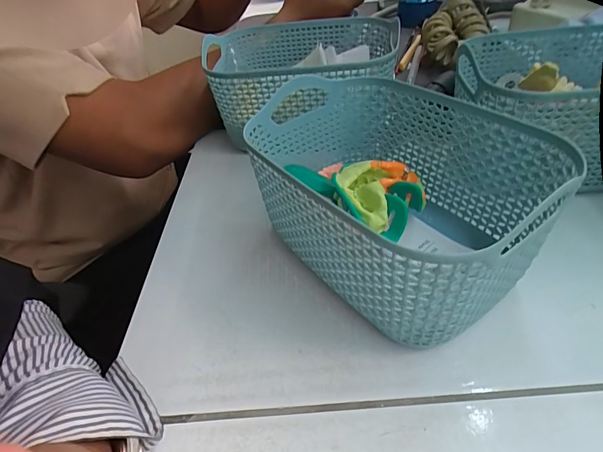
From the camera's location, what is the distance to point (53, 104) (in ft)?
1.067

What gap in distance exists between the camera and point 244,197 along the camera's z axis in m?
0.323

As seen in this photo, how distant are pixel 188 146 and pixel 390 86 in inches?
8.43

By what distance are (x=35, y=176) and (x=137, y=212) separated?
0.155 m

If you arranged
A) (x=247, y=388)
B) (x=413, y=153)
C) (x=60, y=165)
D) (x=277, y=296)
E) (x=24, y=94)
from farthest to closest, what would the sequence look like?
(x=60, y=165), (x=24, y=94), (x=413, y=153), (x=277, y=296), (x=247, y=388)

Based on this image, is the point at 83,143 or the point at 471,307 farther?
the point at 83,143

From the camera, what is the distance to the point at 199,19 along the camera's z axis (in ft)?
2.102

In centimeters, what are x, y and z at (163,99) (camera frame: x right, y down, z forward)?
(-12.7, -11.7, 35.4)

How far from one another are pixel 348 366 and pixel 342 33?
321 mm

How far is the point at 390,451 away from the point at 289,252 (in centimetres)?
13.3

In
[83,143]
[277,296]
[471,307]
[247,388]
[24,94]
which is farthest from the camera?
[83,143]

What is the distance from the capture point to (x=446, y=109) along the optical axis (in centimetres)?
23.7

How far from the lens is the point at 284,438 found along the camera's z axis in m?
0.181

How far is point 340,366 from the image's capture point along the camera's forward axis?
0.205 metres

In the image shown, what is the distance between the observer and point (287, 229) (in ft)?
0.785

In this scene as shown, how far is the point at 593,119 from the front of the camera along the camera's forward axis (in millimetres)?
233

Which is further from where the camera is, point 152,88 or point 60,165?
point 60,165

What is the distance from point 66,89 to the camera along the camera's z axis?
324 millimetres

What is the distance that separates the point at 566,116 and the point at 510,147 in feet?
0.181

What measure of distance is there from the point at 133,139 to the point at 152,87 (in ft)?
0.165

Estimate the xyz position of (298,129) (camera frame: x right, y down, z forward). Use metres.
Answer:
(-0.002, -0.068, 0.270)

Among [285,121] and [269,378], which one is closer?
[269,378]

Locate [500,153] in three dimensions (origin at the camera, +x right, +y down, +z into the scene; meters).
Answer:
(0.113, -0.041, 0.219)
